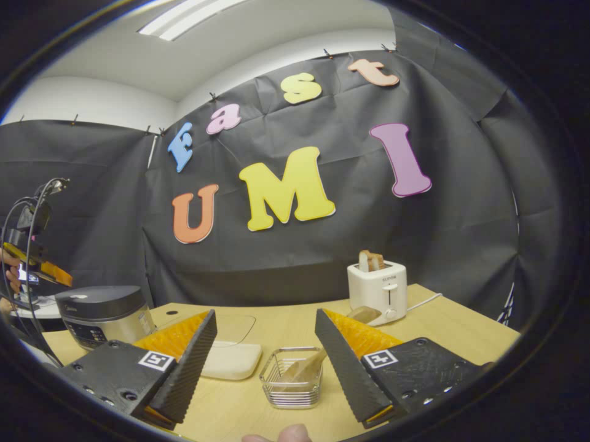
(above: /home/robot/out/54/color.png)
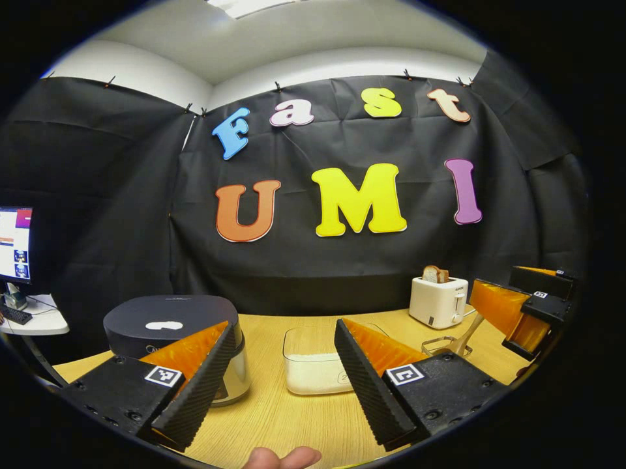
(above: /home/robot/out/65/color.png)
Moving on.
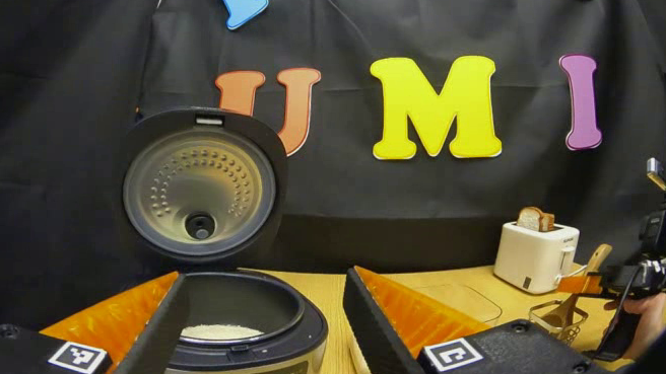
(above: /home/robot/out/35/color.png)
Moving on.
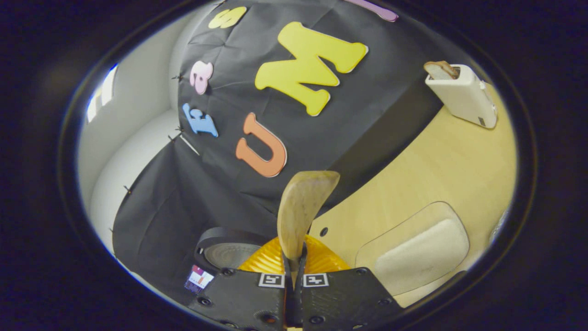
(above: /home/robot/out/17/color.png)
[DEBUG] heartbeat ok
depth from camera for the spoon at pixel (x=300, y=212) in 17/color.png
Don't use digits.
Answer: four inches
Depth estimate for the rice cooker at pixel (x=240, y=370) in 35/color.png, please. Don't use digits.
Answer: nine inches
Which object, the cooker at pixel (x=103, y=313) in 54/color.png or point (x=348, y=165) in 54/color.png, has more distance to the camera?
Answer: point (x=348, y=165) in 54/color.png
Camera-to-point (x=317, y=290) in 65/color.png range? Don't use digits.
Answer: twenty-nine inches
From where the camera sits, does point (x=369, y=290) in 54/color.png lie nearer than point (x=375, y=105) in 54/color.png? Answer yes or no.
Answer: yes
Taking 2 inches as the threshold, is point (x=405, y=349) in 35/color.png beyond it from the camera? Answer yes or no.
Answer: yes
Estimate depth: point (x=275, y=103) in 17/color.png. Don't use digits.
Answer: twenty-one inches
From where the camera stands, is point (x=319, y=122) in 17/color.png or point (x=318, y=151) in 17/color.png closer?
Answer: point (x=319, y=122) in 17/color.png
